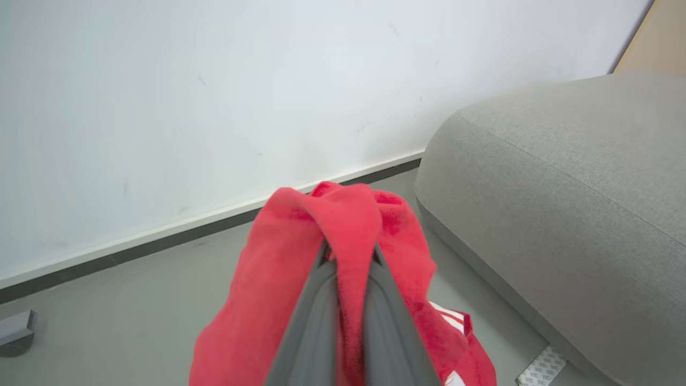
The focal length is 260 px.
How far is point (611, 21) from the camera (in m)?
0.999
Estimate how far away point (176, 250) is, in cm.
65.3
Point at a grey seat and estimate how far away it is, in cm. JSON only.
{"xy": [563, 203], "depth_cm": 38.4}
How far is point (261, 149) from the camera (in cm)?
62.1
